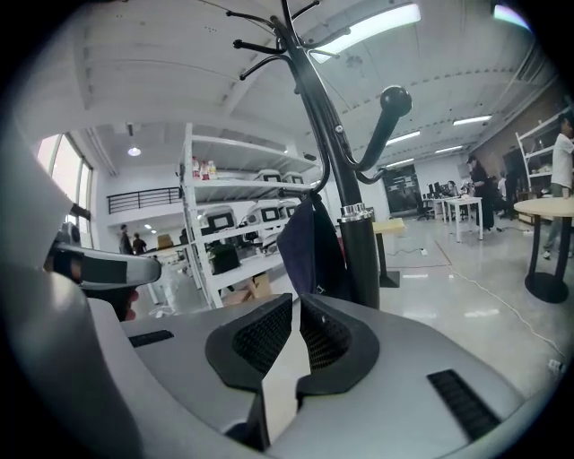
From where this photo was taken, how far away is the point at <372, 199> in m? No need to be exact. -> It's roughly 4.5 metres from the lens.
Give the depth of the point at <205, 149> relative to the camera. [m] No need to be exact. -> 1.0 metres from the camera.
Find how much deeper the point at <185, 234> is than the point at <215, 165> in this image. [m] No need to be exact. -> 1.4 metres farther.
